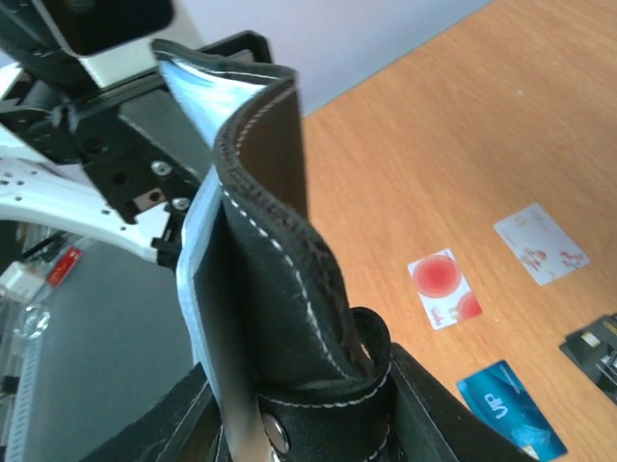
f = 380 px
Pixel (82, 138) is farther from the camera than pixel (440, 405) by 3.4 inches.
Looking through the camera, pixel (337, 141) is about 24.3 inches away.
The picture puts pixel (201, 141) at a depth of 5.5 inches.
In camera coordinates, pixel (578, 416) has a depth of 12.7 inches.
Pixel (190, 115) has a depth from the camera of 5.5 inches.
